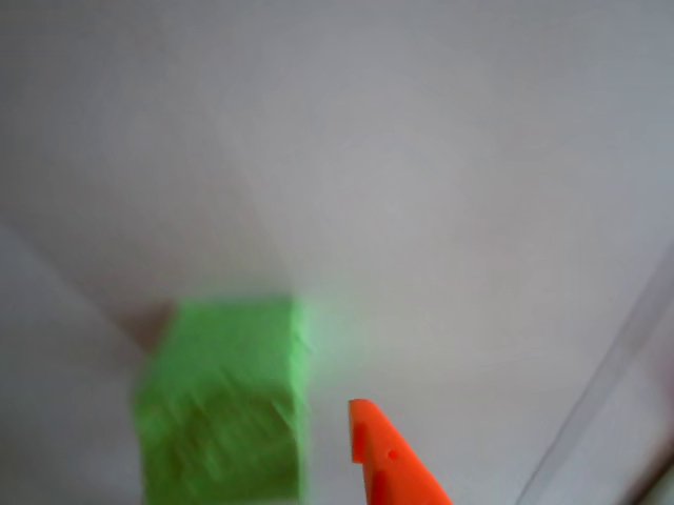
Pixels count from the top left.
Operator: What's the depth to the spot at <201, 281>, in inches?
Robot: ~4.8 inches
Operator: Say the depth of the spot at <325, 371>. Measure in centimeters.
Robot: ~13.8 centimeters
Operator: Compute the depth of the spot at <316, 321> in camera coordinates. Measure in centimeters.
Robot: ~12.9 centimeters
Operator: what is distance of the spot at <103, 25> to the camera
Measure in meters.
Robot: ~0.094 meters
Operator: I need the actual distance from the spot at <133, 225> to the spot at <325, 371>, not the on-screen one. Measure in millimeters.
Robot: ~83 millimeters
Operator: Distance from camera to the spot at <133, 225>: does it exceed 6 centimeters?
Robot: yes
